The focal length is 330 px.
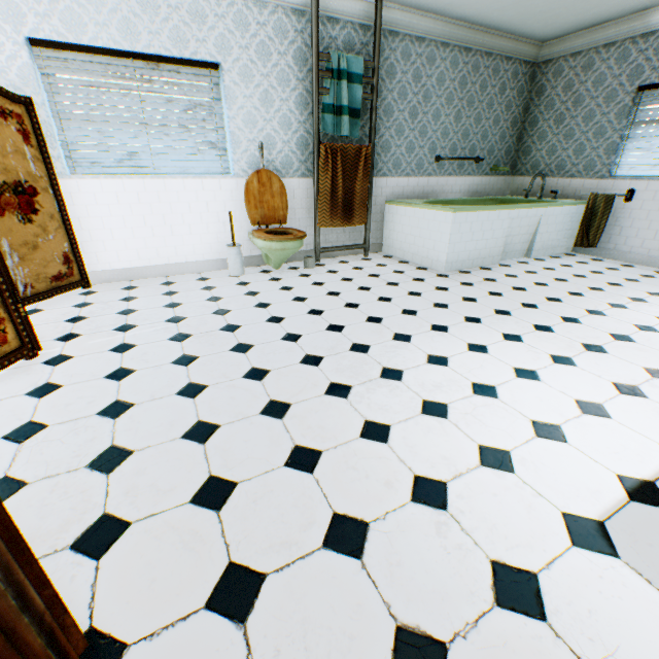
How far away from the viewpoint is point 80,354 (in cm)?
246

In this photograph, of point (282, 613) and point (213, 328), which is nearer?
point (282, 613)

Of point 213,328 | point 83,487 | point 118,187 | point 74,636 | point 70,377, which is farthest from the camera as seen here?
point 118,187

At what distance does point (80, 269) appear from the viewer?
3.74 metres

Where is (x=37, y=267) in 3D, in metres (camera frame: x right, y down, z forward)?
(-2.93, -0.63, 3.31)

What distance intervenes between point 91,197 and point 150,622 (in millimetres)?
4155

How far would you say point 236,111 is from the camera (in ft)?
13.1

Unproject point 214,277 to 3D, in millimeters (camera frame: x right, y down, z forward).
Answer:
(-1497, -678, 4297)

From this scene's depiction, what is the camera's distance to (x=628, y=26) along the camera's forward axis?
4.55 metres

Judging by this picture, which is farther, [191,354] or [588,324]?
[588,324]

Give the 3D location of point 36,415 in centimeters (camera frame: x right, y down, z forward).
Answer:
(-164, 48, 185)

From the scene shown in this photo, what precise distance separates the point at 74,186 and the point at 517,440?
4691 millimetres

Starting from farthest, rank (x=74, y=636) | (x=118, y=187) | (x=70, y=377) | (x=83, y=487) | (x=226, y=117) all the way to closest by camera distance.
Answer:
1. (x=226, y=117)
2. (x=118, y=187)
3. (x=70, y=377)
4. (x=83, y=487)
5. (x=74, y=636)

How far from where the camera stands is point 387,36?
14.6ft

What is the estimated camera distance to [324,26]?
4.07m

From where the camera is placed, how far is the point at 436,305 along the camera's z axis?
135 inches

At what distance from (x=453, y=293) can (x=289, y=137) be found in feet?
9.70

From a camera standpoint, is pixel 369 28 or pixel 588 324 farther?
pixel 369 28

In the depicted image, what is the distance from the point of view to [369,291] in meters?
3.80

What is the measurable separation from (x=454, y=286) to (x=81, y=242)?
4395 millimetres

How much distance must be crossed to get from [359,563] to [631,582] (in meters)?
0.91

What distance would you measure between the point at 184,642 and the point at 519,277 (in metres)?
4.76

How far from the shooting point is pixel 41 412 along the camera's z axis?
1869mm
